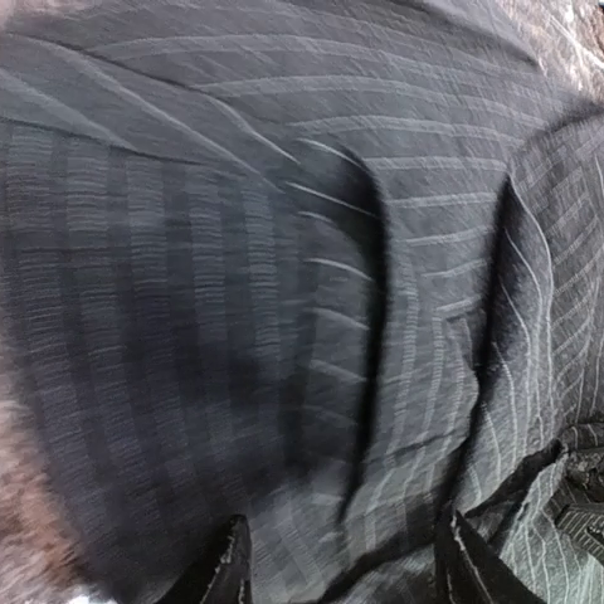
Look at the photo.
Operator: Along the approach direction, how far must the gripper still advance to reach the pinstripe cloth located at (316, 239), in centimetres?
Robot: 5.4
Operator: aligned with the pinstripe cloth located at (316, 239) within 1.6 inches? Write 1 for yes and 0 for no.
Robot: 0
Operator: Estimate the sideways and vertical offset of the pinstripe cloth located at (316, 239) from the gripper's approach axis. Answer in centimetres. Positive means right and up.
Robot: (-0.8, 5.5)
